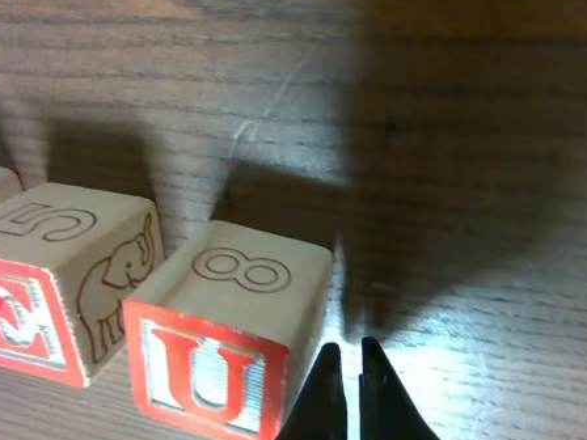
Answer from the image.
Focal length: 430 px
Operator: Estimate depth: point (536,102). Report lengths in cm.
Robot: 6.7 centimeters
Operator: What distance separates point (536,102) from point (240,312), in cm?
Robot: 6.1 centimeters
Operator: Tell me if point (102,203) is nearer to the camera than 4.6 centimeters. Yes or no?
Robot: No
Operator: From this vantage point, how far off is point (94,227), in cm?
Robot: 9.0 centimeters
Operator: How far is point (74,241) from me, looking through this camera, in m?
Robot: 0.085 meters
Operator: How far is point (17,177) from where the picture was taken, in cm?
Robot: 11.1 centimeters
